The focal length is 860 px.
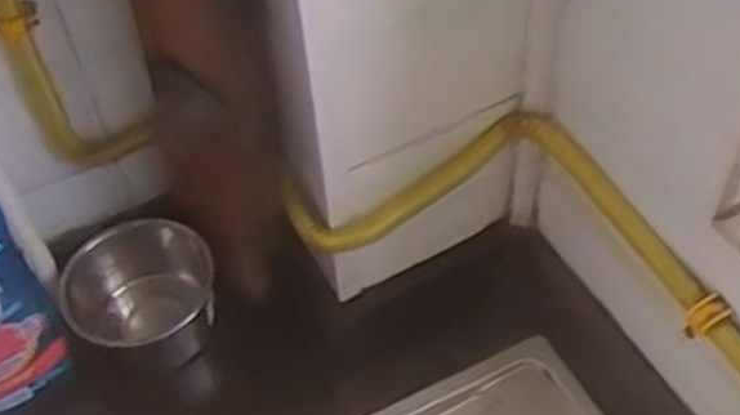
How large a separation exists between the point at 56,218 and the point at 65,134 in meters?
0.08

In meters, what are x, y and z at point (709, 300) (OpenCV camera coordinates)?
(0.228, 0.062, 0.582)

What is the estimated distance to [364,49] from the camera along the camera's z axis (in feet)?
1.93

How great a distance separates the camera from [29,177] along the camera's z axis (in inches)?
30.31

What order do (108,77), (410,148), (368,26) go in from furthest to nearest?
(108,77), (410,148), (368,26)

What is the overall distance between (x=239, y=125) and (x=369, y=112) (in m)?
0.12

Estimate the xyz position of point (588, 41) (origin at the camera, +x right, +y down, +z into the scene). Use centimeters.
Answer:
(16.5, -12.5, 64.4)

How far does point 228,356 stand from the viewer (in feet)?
2.68

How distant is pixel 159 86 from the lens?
714 millimetres

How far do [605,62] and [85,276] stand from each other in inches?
20.31

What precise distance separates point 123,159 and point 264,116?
0.19 meters

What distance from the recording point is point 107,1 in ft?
2.31

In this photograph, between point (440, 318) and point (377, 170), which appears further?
point (440, 318)

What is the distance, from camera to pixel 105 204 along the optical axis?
0.82 m

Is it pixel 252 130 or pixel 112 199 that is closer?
pixel 252 130

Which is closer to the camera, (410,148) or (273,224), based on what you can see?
(410,148)

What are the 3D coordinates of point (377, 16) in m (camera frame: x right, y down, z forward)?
(0.005, -0.128, 0.569)

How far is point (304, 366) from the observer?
829mm

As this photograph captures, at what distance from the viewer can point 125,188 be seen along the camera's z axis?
32.18 inches

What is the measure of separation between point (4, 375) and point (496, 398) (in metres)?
0.41

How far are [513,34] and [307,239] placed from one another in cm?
22.3

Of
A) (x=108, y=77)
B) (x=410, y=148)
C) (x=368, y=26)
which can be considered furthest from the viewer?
(x=108, y=77)

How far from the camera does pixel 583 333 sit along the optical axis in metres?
0.80
